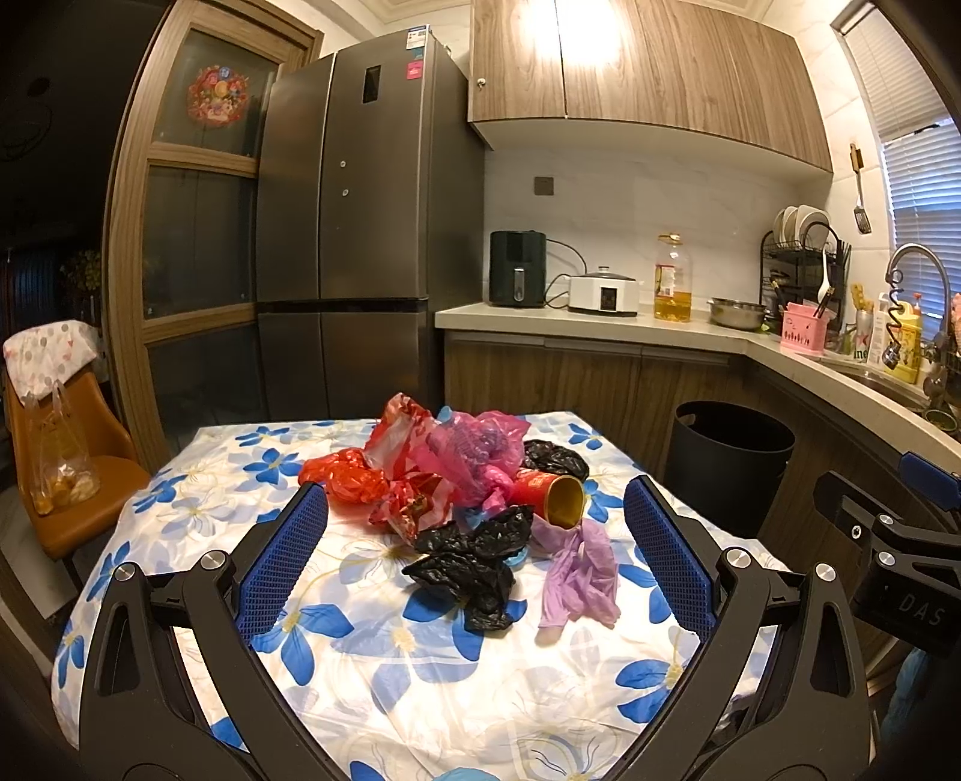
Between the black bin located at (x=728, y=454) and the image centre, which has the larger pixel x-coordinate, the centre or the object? the object
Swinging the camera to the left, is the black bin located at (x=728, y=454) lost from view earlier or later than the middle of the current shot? earlier
